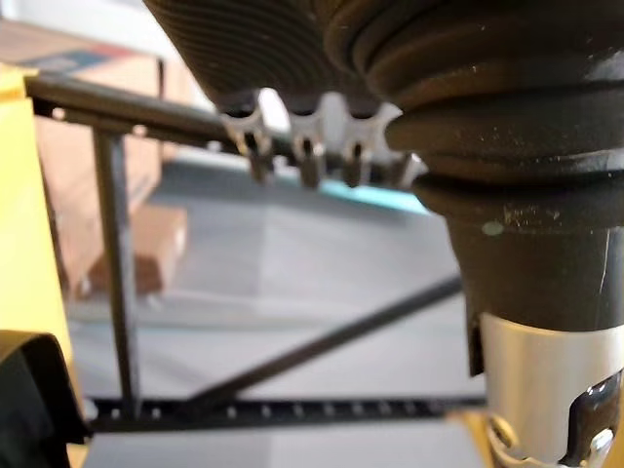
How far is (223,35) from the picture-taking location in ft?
0.258

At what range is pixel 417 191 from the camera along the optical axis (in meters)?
0.073

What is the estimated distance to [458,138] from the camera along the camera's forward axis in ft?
0.178

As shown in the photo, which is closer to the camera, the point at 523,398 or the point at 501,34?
the point at 501,34

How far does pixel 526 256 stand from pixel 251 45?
0.087 metres

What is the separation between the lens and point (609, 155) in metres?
0.050

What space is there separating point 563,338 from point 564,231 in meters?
0.026

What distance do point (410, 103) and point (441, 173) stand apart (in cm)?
1.6

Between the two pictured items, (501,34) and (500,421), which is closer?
(501,34)

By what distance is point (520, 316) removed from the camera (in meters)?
0.068

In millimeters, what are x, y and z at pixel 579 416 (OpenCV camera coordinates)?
(59, 40, 66)

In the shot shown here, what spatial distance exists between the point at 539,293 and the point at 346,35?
2.73 inches

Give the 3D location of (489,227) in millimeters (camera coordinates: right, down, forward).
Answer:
(34, -3, 60)

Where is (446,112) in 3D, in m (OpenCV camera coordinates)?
(0.023, -0.024, 0.055)

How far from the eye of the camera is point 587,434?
0.067 meters

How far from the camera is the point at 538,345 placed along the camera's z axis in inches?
2.62

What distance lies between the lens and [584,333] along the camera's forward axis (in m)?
0.062

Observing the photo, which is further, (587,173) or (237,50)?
(237,50)

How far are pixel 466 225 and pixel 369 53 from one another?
0.043 m

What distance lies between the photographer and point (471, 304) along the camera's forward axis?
0.253 feet
